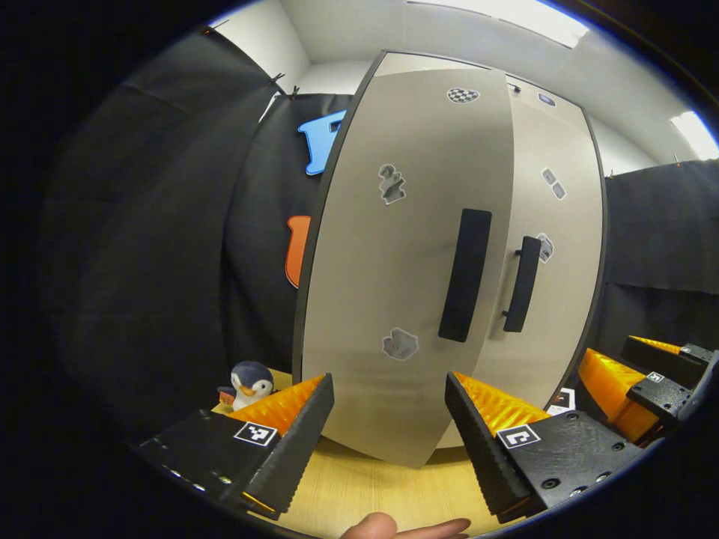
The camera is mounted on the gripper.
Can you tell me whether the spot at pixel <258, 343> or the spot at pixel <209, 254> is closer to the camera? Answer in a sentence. That would be the spot at pixel <209, 254>.
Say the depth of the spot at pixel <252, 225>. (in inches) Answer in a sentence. Its depth is about 29.7 inches.
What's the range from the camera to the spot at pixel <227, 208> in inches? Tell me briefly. Somewhere near 27.5 inches.
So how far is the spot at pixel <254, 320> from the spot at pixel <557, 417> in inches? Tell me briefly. Close to 34.4 inches.
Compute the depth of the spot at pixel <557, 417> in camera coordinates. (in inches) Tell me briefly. About 1.9 inches.
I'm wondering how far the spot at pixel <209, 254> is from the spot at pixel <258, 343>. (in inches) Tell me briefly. roughly 15.7 inches
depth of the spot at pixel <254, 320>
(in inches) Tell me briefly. Maybe 30.9 inches.
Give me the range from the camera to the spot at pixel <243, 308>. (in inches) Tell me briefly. About 30.6 inches.
